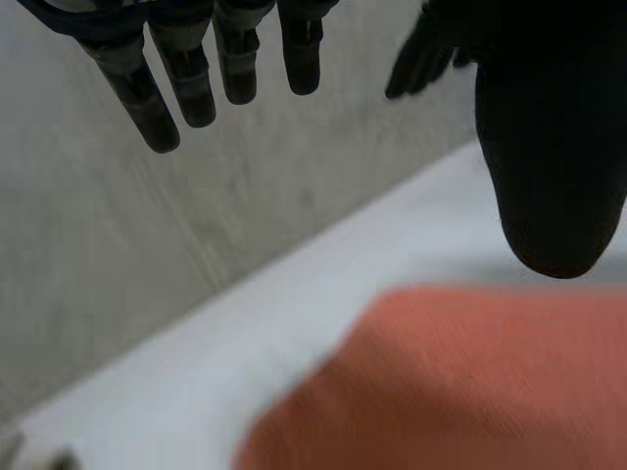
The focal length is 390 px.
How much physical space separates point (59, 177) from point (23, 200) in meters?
0.052

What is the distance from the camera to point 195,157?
0.605 metres

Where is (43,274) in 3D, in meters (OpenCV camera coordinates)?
(-0.370, 0.050, 0.520)

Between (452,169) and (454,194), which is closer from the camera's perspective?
(454,194)

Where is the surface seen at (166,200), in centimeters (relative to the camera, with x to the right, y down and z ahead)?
(-22.7, -5.8, 58.8)

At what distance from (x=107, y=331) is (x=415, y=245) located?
454mm

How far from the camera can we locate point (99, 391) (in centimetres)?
47.6

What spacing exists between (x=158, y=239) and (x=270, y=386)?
36.1 cm

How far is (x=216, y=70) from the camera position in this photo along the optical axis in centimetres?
61.0

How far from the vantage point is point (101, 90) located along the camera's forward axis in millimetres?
542

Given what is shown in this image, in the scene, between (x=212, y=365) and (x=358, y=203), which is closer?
(x=212, y=365)

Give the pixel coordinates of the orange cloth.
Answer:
(470, 383)

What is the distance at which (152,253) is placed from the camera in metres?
0.583

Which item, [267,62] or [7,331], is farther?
[267,62]

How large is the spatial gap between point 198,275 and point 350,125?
0.391 metres

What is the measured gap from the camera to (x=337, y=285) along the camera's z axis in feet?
1.446

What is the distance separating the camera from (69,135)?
1.729 feet

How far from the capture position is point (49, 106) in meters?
0.515
